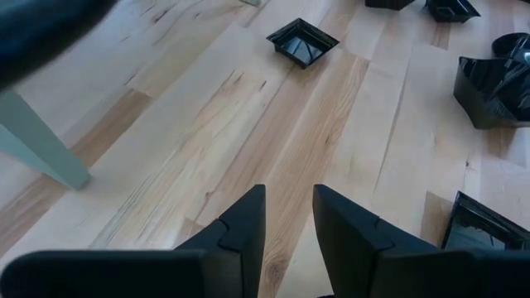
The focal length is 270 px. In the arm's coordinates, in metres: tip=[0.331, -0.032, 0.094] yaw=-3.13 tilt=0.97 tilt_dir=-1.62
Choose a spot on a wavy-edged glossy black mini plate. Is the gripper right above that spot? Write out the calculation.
Wavy-edged glossy black mini plate: pixel (492, 83)
Going straight down, the gripper lands at: (269, 260)
Error right in the picture ≈ 0.235 m
Error up in the picture ≈ 0.175 m
Picture right, in the arm's axes = (cos(yaw), sin(yaw)) = (cos(-3.13), sin(-3.13)) = (-1.000, -0.012)
Picture up, in the arm's axes = (-sin(yaw), cos(yaw)) = (0.012, -1.000)
Move = error right · picture right + error up · picture up = 0.235 · (-1.000, -0.012) + 0.175 · (0.012, -1.000) = (-0.233, -0.178) m
Target = tip + move = (0.331, -0.032) + (-0.233, -0.178) = (0.098, -0.210) m
Distance to move = √((-0.233)² + (-0.178)²) = 0.293 m
Lined up (within 0.02 m)? 0.293 ≥ 0.02, so no
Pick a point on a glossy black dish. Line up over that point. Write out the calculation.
Glossy black dish: pixel (301, 41)
Going straight down, the gripper lands at: (269, 260)
Error right in the picture ≈ 0.036 m
Error up in the picture ≈ 0.241 m
Picture right, in the arm's axes = (cos(yaw), sin(yaw)) = (cos(-3.13), sin(-3.13)) = (-1.000, -0.012)
Picture up, in the arm's axes = (-sin(yaw), cos(yaw)) = (0.012, -1.000)
Move = error right · picture right + error up · picture up = 0.036 · (-1.000, -0.012) + 0.241 · (0.012, -1.000) = (-0.033, -0.241) m
Target = tip + move = (0.331, -0.032) + (-0.033, -0.241) = (0.298, -0.273) m
Distance to move = √((-0.033)² + (-0.241)²) = 0.243 m
Lined up before the move (within 0.02 m)? 0.243 ≥ 0.02, so no
